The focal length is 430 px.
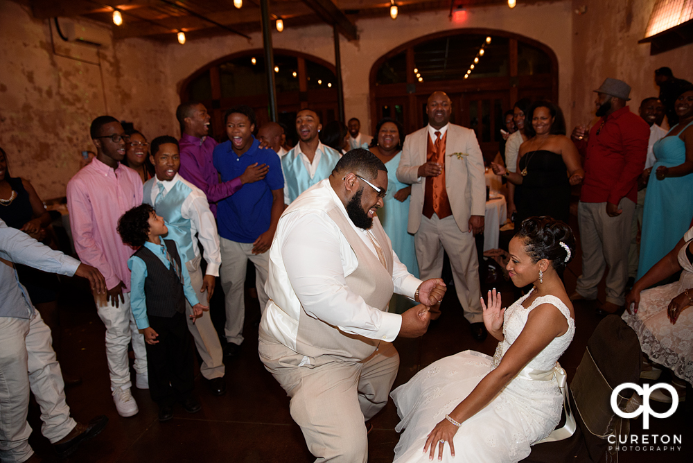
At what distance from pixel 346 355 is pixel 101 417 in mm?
1803

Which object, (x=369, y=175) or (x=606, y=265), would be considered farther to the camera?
(x=606, y=265)

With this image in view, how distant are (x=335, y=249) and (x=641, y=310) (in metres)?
1.99

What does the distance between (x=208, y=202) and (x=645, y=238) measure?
11.8 ft

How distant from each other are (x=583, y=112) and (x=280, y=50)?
22.8ft

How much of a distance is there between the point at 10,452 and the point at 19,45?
7902 mm

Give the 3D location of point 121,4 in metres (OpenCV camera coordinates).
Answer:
(-4.14, -4.18, 7.98)

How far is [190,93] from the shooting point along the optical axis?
1155 cm

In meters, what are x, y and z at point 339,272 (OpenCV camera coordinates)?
(-0.03, 0.16, 1.70)

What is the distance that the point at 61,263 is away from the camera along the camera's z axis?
2152mm

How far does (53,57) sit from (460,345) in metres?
9.03

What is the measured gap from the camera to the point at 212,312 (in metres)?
3.84

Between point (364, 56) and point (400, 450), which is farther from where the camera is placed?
point (364, 56)

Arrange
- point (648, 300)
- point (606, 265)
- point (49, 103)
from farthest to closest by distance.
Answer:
1. point (49, 103)
2. point (606, 265)
3. point (648, 300)

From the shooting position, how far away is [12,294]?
2.19 metres

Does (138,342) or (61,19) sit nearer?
(138,342)

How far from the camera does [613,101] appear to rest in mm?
3676

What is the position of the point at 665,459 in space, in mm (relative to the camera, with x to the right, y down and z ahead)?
(1559, 1112, 2117)

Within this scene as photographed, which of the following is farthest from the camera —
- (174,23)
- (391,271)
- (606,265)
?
(174,23)

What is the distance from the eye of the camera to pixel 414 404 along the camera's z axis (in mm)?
1955

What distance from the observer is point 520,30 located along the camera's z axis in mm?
9586

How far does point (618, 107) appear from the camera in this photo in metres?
3.68

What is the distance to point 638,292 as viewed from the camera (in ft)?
8.26
